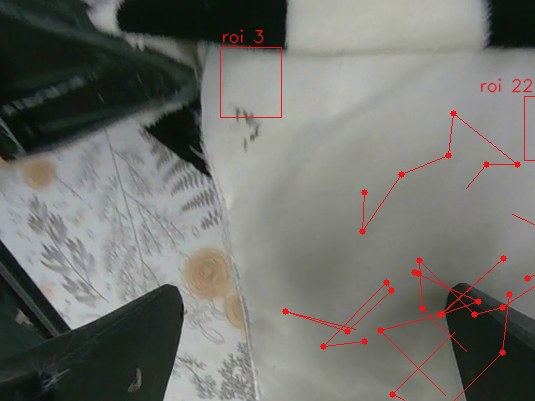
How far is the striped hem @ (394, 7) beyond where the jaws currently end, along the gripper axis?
Approximately 7.7 centimetres
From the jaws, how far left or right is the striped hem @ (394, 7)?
Right by 2.7 centimetres
